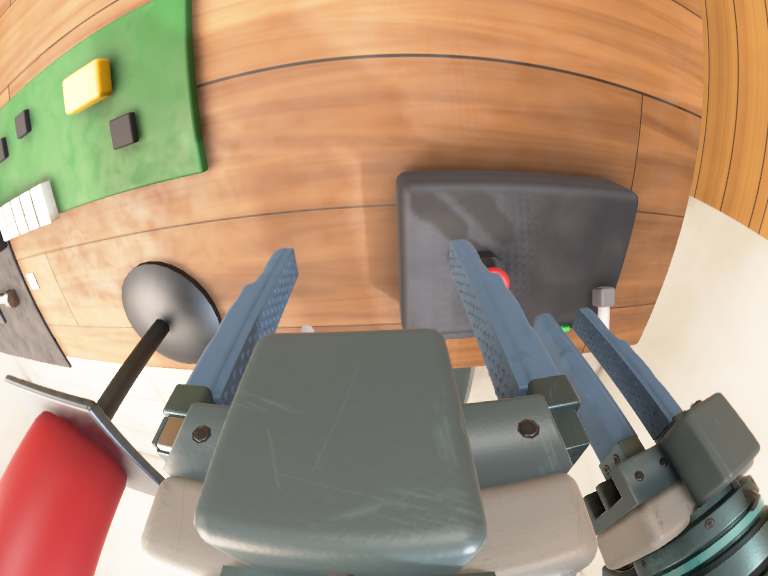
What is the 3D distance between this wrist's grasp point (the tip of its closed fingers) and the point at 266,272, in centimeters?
5.6

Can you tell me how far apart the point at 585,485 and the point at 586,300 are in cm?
200.8

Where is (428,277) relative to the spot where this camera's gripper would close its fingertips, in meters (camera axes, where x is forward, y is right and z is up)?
(0.084, 0.041, -0.008)

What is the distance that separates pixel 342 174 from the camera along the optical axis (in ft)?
0.857

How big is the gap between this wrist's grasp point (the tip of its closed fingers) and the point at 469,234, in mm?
99

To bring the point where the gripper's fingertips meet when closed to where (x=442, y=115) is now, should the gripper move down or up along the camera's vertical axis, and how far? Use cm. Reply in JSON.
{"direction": "up", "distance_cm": 12.5}

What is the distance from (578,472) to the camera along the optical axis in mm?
1574

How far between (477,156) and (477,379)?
139.9 centimetres

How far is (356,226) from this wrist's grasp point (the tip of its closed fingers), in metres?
0.126

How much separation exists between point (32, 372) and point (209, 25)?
3558mm

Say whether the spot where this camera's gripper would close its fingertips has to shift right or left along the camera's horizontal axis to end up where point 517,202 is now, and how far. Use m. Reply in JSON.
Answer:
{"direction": "right", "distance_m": 0.105}

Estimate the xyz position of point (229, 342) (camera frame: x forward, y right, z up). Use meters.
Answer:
(0.097, -0.051, -0.018)

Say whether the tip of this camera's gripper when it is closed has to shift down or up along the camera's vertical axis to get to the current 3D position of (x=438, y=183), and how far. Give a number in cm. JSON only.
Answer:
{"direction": "up", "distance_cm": 5.8}

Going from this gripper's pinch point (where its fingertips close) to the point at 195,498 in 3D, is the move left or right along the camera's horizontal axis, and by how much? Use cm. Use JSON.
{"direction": "left", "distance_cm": 2.8}

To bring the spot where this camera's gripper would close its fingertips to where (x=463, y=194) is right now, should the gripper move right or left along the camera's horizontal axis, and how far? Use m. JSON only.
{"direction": "right", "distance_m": 0.062}

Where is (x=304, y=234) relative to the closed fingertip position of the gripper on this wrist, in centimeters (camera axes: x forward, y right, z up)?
(12.1, -6.7, 3.3)

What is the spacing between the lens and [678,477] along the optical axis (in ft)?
0.234

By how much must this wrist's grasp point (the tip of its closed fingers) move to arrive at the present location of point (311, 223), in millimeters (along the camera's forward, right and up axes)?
(116, -60, 42)

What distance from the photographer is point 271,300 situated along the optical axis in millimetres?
125

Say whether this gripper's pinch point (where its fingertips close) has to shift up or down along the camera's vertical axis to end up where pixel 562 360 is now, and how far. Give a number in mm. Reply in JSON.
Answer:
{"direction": "down", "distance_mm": 55}
